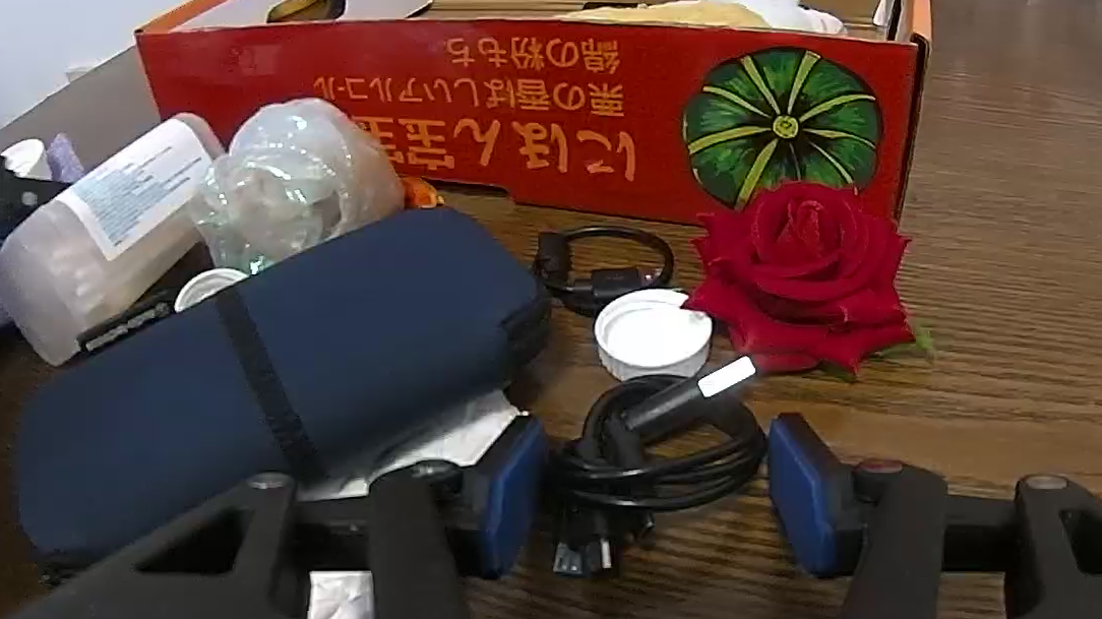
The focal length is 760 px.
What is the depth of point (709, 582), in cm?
14.2
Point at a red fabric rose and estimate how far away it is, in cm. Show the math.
Position in the image: (799, 271)
Edges: (704, 278), (895, 275)
Size in the image = sqrt((895 - 704)**2 + (278 - 275)**2) = 191 px
Actual size ~ 5.0 cm
Distance from the camera = focal length * actual size / size in the image = 760 * 5.0 / 191 = 19.9 cm
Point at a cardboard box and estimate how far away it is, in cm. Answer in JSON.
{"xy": [641, 120], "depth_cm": 22.8}
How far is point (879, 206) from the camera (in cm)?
22.1
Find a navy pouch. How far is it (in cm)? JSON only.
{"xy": [330, 354], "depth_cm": 14.9}
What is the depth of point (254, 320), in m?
0.155
